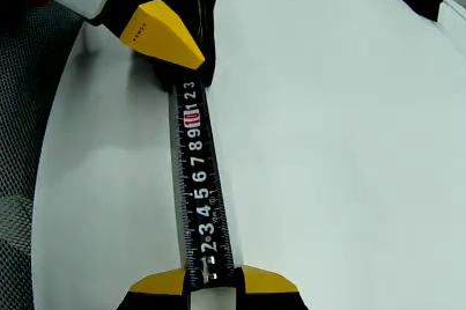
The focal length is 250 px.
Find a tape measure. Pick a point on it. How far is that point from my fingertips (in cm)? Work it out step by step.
Where the fingertips would meet: at (220, 258), depth ~ 12.5 cm
Tape measure: at (200, 205), depth ~ 12.1 cm
Forward = object depth - fingertip depth = 12.1 - 12.5 = -0.4 cm
Right of the fingertips ~ -1.1 cm
Down from the fingertips ~ -3.2 cm
Straight-line distance = sqrt(forward**2 + right**2 + down**2) = sqrt((-0.4)**2 + (-1.1)**2 + (-3.2)**2) = 3.4 cm
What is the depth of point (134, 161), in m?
0.15
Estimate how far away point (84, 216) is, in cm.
13.6
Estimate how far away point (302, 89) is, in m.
0.17
